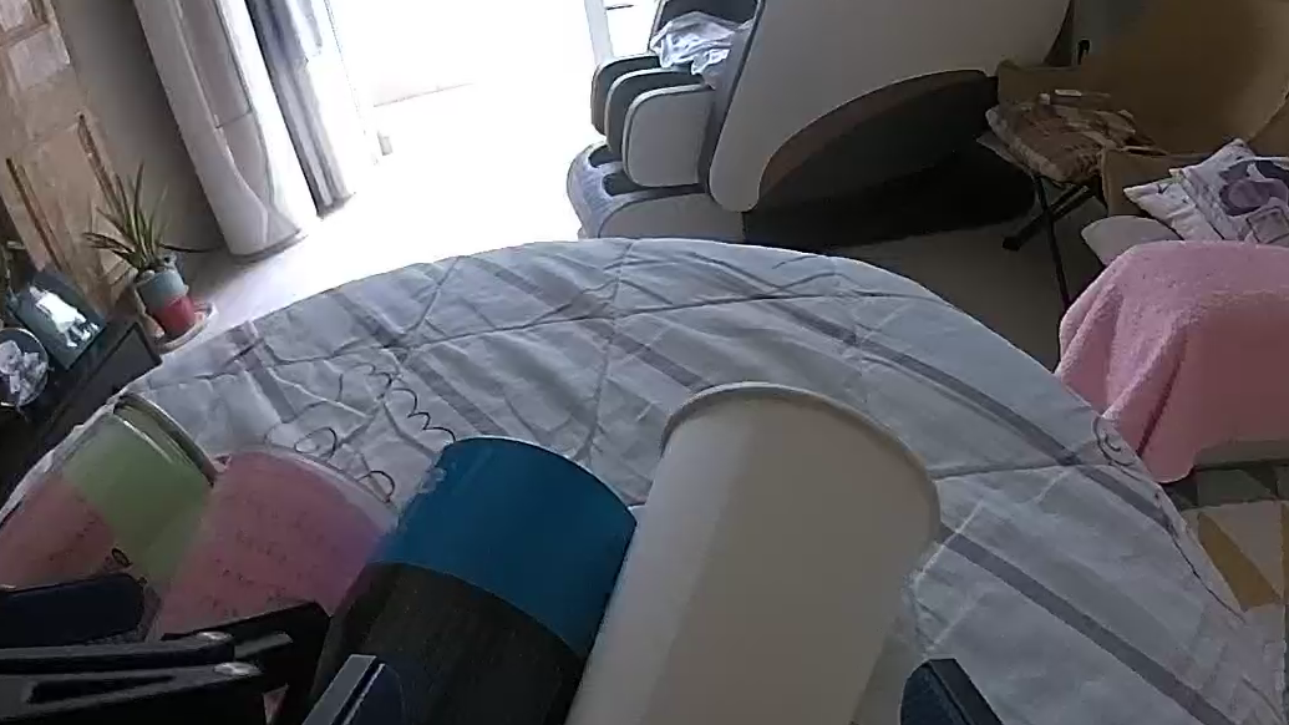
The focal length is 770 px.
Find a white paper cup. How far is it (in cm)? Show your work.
Location: (790, 518)
Edge pixels: (626, 560), (874, 665)
Size in pixels = sqrt((874 - 626)^2 + (665 - 560)^2) = 269 px
Physical size ≈ 5.8 cm
Depth = focal length * physical size / size in pixels = 770 * 5.8 / 269 = 16.6 cm
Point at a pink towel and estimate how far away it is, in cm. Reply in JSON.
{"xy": [1198, 344], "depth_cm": 53.0}
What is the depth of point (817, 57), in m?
1.35
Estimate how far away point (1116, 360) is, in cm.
62.9
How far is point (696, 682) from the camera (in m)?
0.14
